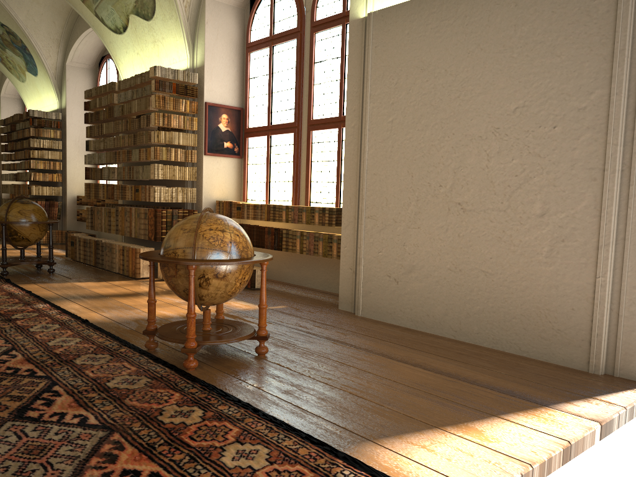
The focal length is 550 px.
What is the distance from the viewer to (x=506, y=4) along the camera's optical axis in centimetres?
573

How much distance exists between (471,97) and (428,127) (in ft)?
2.09

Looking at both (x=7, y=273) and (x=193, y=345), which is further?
(x=7, y=273)

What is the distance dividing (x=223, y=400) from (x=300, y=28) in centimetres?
740

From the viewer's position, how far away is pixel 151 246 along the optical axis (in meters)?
12.1

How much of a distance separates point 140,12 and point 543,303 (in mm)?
9625

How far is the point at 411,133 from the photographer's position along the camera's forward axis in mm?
6703

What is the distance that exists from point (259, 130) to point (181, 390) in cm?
712

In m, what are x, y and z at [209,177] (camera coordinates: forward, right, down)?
(10.66, -2.10, -1.40)

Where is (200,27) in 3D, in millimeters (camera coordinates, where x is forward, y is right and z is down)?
(10438, -2231, -4217)

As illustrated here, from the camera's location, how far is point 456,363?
17.6 feet

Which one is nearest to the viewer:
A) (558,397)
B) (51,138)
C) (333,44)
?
(558,397)

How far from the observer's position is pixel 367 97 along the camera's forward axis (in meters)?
7.19

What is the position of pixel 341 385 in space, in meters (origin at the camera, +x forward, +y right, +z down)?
(4.64, 0.20, 1.15)

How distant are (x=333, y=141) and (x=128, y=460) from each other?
682 centimetres

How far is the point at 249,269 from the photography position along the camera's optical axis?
527cm

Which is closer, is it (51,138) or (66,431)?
(66,431)

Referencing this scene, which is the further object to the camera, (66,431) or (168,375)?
(168,375)

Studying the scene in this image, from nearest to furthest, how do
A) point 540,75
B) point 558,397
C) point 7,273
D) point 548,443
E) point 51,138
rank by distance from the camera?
1. point 548,443
2. point 558,397
3. point 540,75
4. point 7,273
5. point 51,138

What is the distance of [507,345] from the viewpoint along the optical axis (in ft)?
19.2

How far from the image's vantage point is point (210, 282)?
4999 millimetres

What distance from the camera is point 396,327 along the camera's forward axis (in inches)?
271

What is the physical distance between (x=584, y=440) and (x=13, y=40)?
17.8 meters
